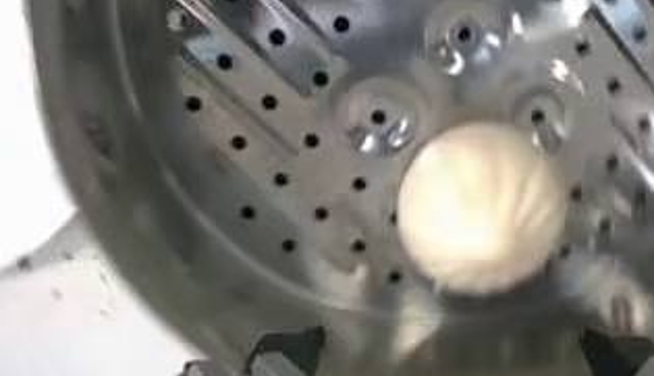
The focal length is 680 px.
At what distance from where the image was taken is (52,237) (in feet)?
1.56

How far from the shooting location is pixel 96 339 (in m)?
0.52

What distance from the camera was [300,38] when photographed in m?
0.31

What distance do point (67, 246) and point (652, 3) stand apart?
1.284 ft

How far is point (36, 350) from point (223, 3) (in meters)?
0.33

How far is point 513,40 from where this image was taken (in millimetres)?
314

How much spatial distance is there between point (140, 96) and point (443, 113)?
13.5 cm

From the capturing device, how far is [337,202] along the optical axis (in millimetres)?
327

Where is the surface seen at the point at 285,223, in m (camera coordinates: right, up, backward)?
(-0.018, -0.016, -0.324)

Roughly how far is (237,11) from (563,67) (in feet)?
0.50

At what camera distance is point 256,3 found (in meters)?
0.30

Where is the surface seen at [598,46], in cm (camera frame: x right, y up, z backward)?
(13.1, 6.8, -31.1)

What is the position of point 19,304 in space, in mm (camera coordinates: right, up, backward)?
(-208, -80, -501)

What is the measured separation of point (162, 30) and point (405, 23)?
105mm

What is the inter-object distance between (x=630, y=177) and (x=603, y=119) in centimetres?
3.2

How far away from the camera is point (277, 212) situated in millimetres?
324

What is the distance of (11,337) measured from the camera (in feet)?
1.68

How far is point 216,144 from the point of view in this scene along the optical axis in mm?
316
